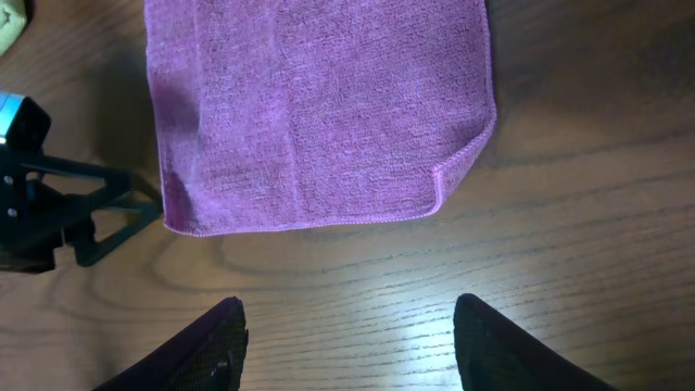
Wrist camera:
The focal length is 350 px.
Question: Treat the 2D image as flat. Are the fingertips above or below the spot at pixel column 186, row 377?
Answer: above

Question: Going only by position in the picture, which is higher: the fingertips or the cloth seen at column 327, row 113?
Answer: the cloth seen at column 327, row 113

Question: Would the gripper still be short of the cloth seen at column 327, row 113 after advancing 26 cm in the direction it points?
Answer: no

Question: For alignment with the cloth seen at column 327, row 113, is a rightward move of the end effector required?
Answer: no

